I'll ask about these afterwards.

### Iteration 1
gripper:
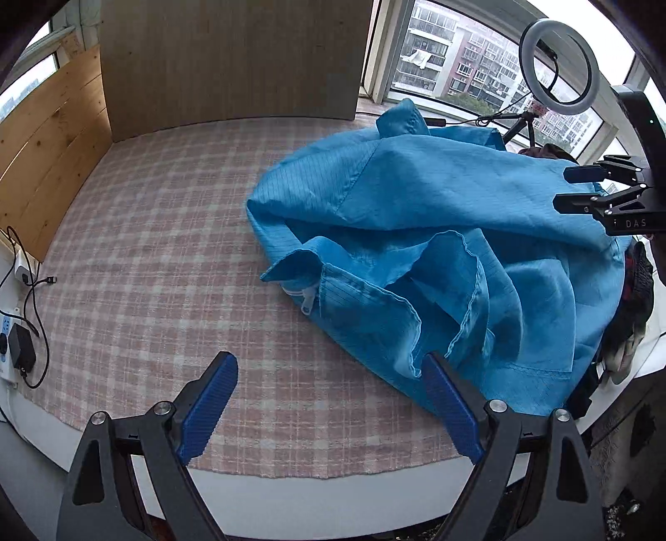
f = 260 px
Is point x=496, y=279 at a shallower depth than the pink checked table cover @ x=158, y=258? Yes
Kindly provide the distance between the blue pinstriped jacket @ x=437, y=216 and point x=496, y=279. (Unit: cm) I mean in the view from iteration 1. About 8.0 cm

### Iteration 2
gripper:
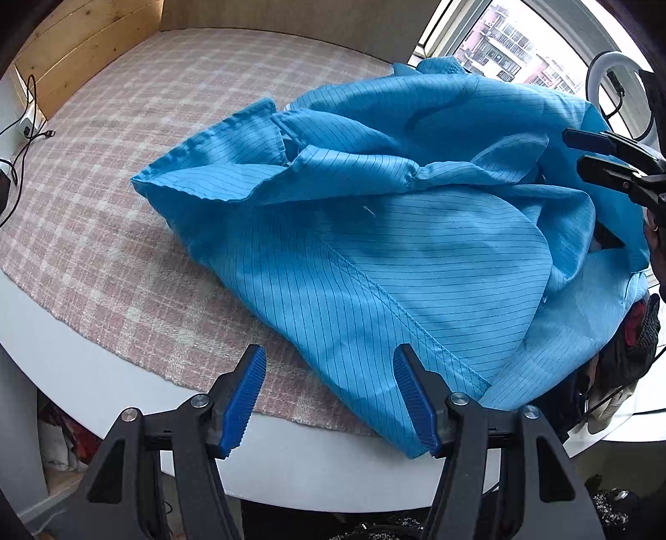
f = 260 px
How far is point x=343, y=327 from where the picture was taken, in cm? About 14.7 cm
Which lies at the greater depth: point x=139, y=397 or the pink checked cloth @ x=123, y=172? The pink checked cloth @ x=123, y=172

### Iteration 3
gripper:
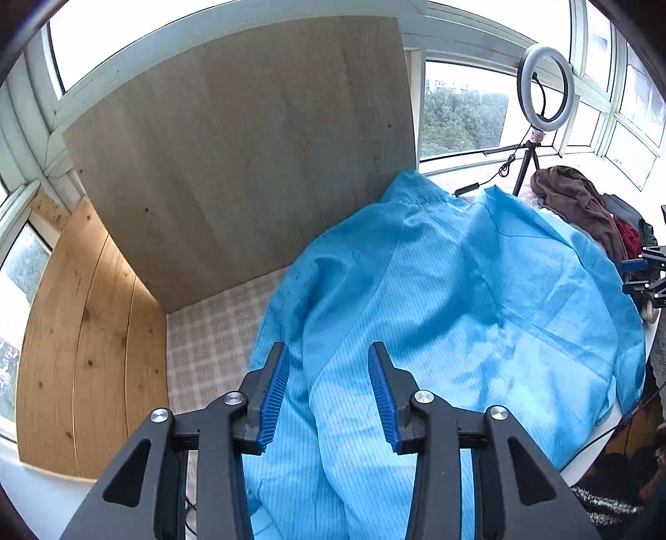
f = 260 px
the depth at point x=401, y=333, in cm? About 33.6 cm

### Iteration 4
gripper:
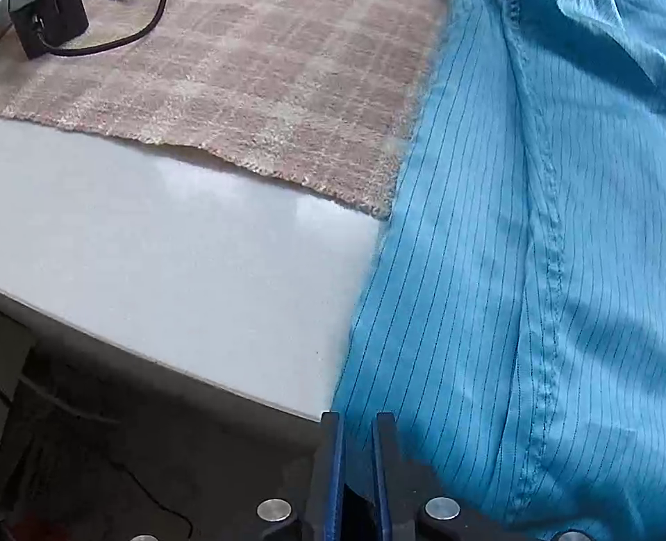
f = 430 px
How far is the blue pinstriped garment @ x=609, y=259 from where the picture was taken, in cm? About 14.3 cm
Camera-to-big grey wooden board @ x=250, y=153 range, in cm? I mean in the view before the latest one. About 28.6 cm
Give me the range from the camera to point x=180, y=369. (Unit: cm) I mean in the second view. About 15.0 cm
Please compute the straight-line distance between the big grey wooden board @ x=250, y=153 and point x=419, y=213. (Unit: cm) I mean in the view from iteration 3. About 27.2 cm
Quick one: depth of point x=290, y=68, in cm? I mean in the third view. About 22.7 cm
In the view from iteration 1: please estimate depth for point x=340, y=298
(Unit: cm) About 17.3 cm
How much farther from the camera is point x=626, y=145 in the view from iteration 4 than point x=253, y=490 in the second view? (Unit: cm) 3.6 cm
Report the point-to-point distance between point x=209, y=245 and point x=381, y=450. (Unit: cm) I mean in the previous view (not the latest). About 36.2 cm
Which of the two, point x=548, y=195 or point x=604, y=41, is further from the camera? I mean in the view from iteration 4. Point x=604, y=41
